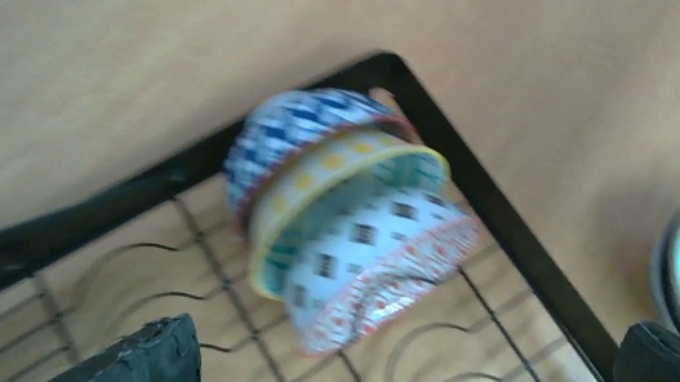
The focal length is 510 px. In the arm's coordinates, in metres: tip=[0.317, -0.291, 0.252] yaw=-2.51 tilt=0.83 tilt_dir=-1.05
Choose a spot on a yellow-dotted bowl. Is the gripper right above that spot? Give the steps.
Yellow-dotted bowl: pixel (377, 154)
Spot straight below the gripper: (363, 359)
Offset right in the image ≈ -0.001 m
Offset up in the image ≈ 0.092 m
Image right, in the arm's axes = (cos(yaw), sin(yaw)) = (cos(-2.51), sin(-2.51)) = (-0.807, -0.590)
Image up, in the arm's axes = (-sin(yaw), cos(yaw)) = (0.590, -0.807)
Move = offset right * image right + offset up * image up = -0.001 * (-0.807, -0.590) + 0.092 * (0.590, -0.807) = (0.055, -0.074) m
Target = tip + move = (0.317, -0.291) + (0.055, -0.074) = (0.372, -0.365) m
Distance to move = sqrt(0.055^2 + (-0.074)^2) = 0.092 m
Lined up (within 0.02 m)? 0.092 >= 0.02, so no
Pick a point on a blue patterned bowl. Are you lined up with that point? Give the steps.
Blue patterned bowl: pixel (294, 120)
Spot straight below the gripper: (363, 359)
Offset right in the image ≈ -0.042 m
Offset up in the image ≈ 0.109 m
Image right, in the arm's axes = (cos(yaw), sin(yaw)) = (cos(-2.51), sin(-2.51)) = (-0.807, -0.590)
Image up, in the arm's axes = (-sin(yaw), cos(yaw)) = (0.590, -0.807)
Move = offset right * image right + offset up * image up = -0.042 * (-0.807, -0.590) + 0.109 * (0.590, -0.807) = (0.098, -0.063) m
Target = tip + move = (0.317, -0.291) + (0.098, -0.063) = (0.415, -0.354) m
Distance to move = sqrt(0.098^2 + (-0.063)^2) = 0.117 m
Lined up (within 0.02 m)? 0.117 >= 0.02, so no
